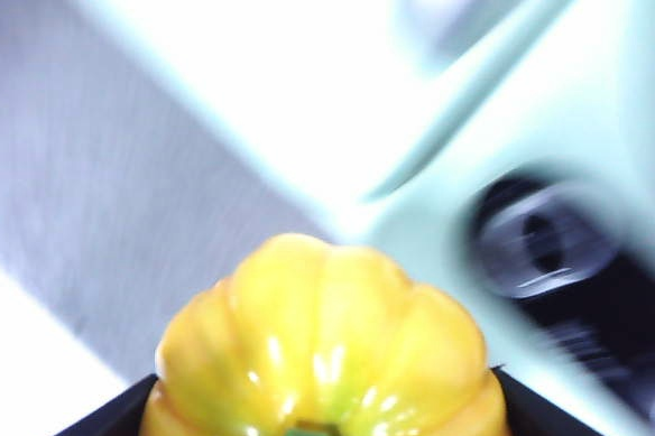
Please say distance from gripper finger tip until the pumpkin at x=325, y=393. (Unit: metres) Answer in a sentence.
From the end effector fingertips to the pumpkin at x=325, y=393 it is 0.031 metres.
